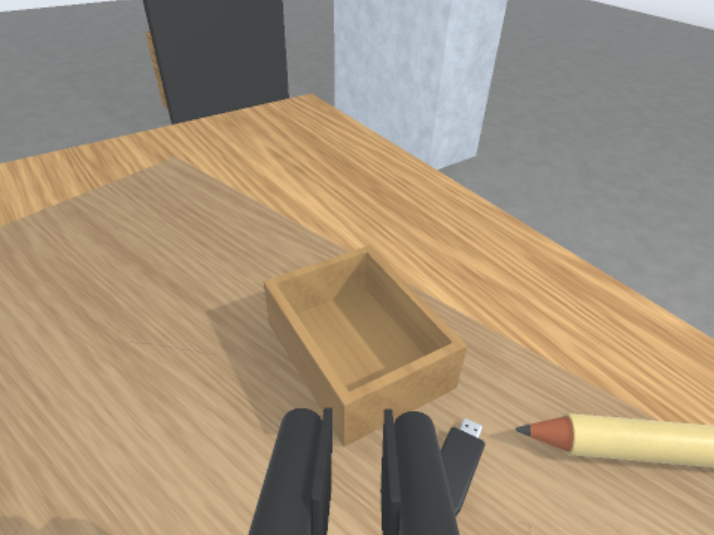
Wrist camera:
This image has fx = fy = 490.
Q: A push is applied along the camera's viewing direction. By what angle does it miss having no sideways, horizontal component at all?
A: ~50 degrees.
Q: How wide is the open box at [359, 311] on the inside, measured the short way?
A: ~4.9 centimeters.
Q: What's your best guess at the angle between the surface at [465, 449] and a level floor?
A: ~0 degrees.
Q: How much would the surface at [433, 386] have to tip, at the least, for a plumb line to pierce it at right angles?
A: ~90 degrees.
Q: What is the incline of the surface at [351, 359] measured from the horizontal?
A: ~0 degrees.
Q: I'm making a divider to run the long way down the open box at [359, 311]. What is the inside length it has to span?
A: ~6.8 centimeters.
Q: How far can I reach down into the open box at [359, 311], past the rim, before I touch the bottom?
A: ~2.4 centimeters.
